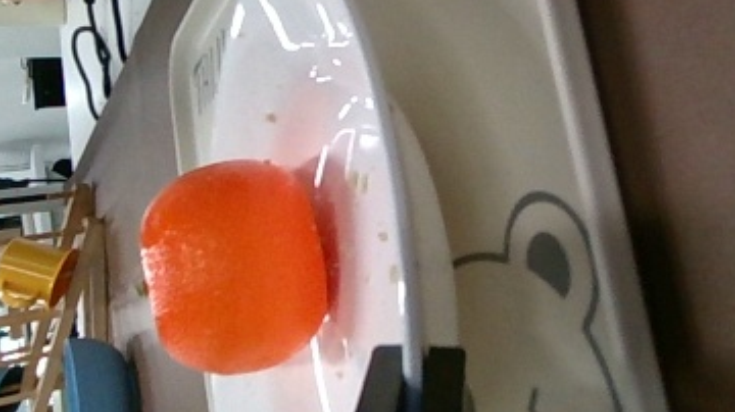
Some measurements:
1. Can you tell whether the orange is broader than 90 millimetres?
Nope
